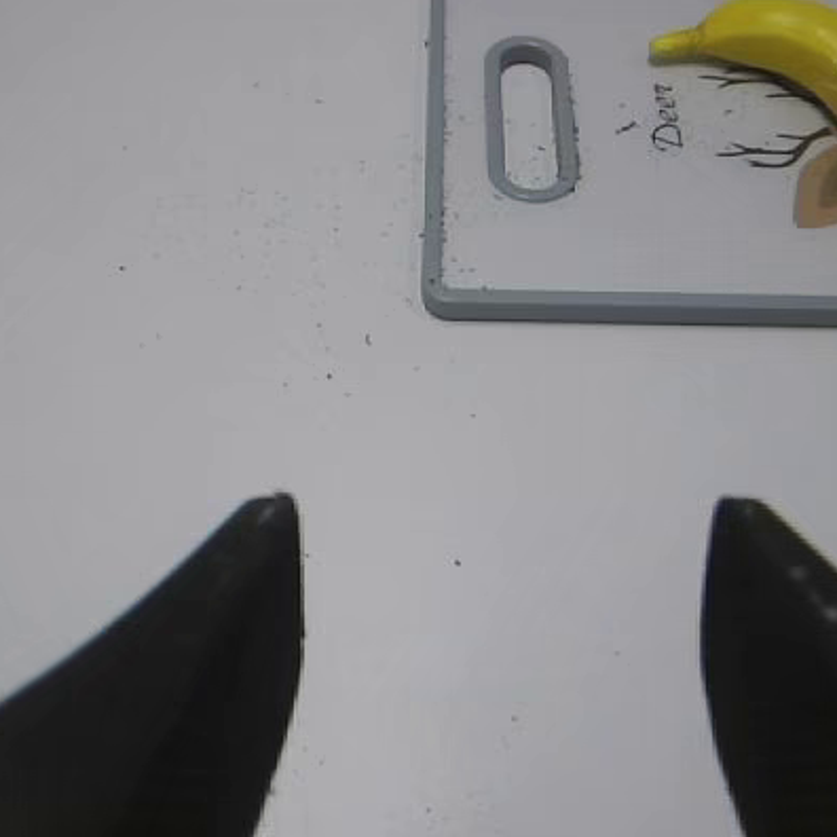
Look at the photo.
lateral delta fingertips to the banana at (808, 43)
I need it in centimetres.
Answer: Around 14.3 centimetres right.
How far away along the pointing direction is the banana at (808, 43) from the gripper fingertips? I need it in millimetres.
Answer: Approx. 383 millimetres.
